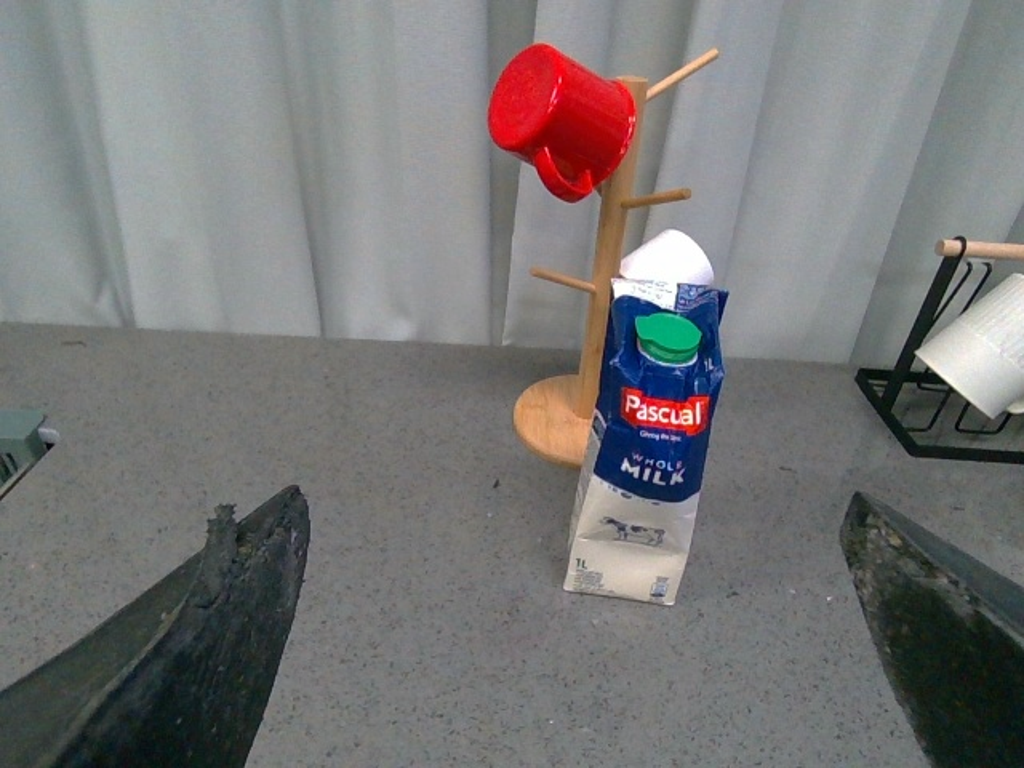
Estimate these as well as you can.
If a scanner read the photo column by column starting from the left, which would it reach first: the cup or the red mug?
the red mug

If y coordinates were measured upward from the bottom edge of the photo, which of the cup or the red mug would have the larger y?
the red mug

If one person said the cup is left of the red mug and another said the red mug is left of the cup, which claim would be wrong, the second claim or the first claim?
the first claim

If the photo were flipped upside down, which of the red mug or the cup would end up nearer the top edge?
the cup

